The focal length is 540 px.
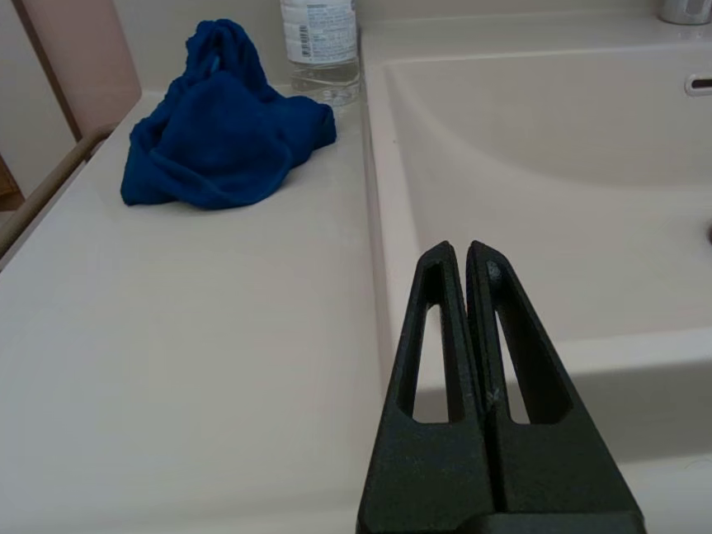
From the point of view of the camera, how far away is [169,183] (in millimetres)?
365

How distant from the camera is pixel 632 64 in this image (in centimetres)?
43.4

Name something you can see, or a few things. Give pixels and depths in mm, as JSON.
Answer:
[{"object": "towel", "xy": [223, 133], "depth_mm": 376}]

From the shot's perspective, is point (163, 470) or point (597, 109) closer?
point (163, 470)

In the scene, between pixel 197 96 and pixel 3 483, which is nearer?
pixel 3 483

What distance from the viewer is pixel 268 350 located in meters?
0.276

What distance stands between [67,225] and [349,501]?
284 millimetres

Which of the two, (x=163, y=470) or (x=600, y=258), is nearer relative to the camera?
(x=163, y=470)

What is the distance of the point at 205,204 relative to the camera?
0.373m

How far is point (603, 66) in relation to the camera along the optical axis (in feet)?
1.433

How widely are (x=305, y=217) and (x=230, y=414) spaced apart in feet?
0.524

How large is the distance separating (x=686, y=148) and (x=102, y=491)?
49.3 centimetres

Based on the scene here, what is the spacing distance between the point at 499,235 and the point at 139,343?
0.865 ft

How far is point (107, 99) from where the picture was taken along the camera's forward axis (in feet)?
1.974

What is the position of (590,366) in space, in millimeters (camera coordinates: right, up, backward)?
(79, -33, -173)

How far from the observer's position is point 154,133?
387mm

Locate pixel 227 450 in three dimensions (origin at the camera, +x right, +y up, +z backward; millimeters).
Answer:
(-54, -78, -232)

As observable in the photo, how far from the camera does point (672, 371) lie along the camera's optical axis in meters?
0.174
